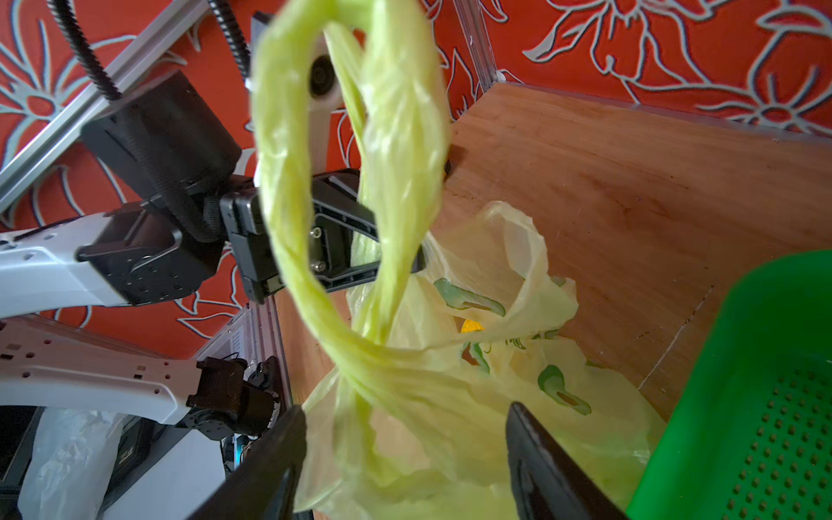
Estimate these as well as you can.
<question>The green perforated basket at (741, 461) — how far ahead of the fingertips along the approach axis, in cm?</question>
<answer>It's 7.7 centimetres.</answer>
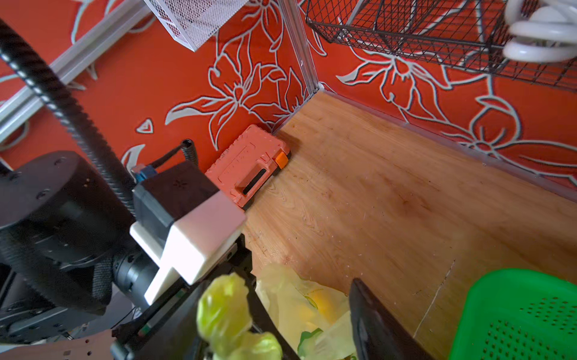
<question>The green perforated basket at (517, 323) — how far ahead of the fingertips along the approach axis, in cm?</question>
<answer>It's 10.9 centimetres.</answer>
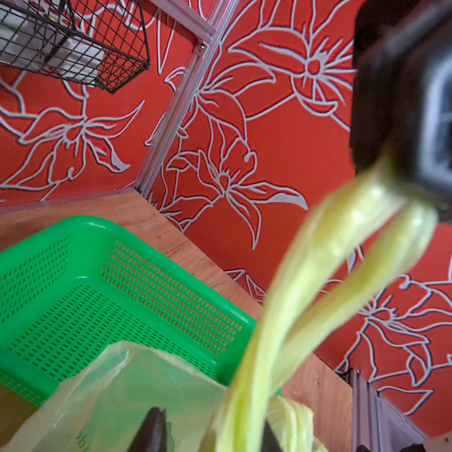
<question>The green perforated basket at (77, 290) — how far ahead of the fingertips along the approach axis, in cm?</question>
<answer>It's 32.3 centimetres.</answer>
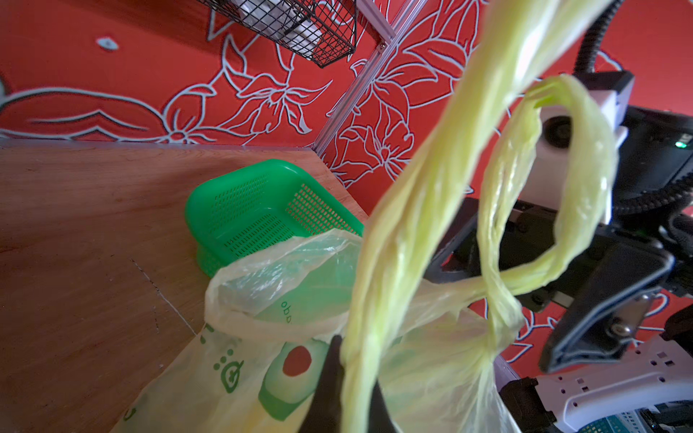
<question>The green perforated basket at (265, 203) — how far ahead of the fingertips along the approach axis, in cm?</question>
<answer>It's 36.9 centimetres.</answer>
